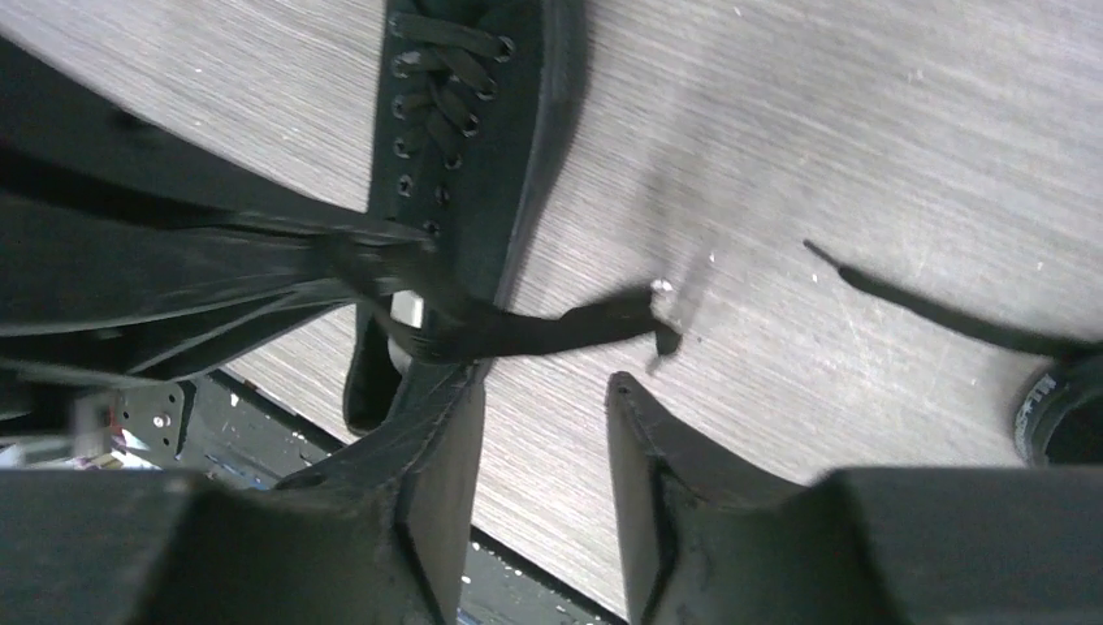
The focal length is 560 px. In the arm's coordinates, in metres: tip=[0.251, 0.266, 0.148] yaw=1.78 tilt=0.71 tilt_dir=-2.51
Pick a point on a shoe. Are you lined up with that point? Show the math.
Shoe: pixel (484, 57)
Spot straight below the gripper: (641, 284)
Error right in the image ≈ -0.059 m
Error up in the image ≈ 0.098 m
Image right, in the arm's axes = (cos(yaw), sin(yaw)) = (cos(1.78), sin(1.78)) = (-0.208, 0.978)
Image up, in the arm's axes = (-sin(yaw), cos(yaw)) = (-0.978, -0.208)
Move = error right × image right + error up × image up = -0.059 × (-0.208, 0.978) + 0.098 × (-0.978, -0.208) = (-0.084, -0.078) m
Goal = tip + move = (0.251, 0.266) + (-0.084, -0.078) = (0.167, 0.188) m
Length of the move = √((-0.084)² + (-0.078)²) = 0.115 m
Lined up (within 0.02 m)? 0.115 ≥ 0.02, so no
